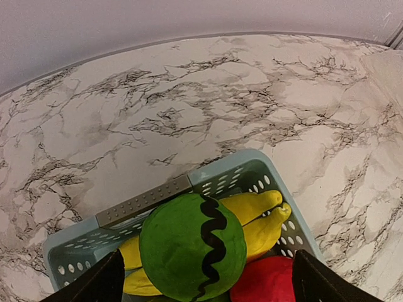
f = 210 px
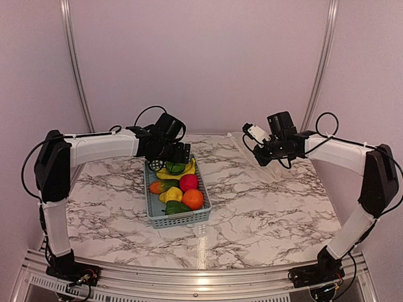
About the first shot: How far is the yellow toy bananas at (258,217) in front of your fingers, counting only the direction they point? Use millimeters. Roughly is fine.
Roughly 80 mm ahead of the tips.
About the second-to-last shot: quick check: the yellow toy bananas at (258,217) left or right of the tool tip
My answer: right.
